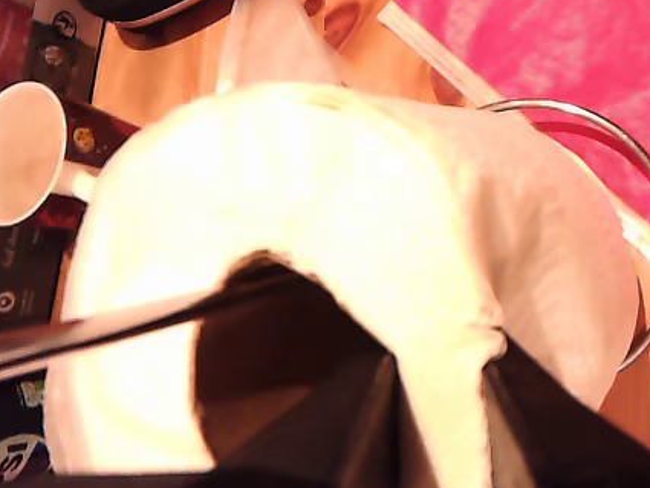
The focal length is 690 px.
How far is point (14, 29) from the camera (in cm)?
43.2
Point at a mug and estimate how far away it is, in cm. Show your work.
Location: (40, 146)
Edge pixels: (10, 223), (68, 100)
Size in pixels = sqrt((68 - 10)**2 + (223 - 100)**2) = 136 px
Physical size ~ 7.4 cm
Distance = focal length * physical size / size in pixels = 690 * 7.4 / 136 = 37.5 cm
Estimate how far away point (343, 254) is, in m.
0.11
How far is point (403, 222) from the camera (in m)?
0.11
